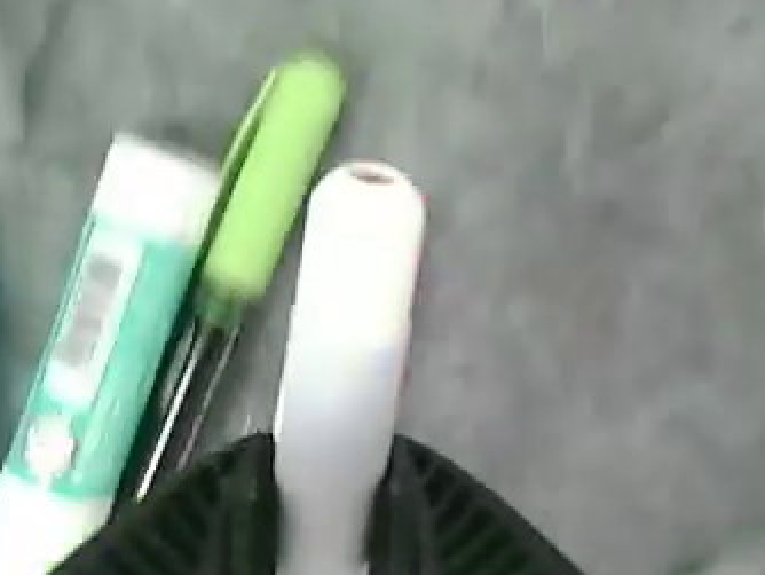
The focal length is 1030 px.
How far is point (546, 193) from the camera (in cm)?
19.2
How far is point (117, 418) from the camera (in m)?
0.176
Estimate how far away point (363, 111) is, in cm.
18.7
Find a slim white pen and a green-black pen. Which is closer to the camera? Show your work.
Slim white pen: pixel (367, 211), depth ≈ 11.3 cm
Green-black pen: pixel (280, 138), depth ≈ 17.7 cm
Depths: 11.3 < 17.7
Closer: slim white pen
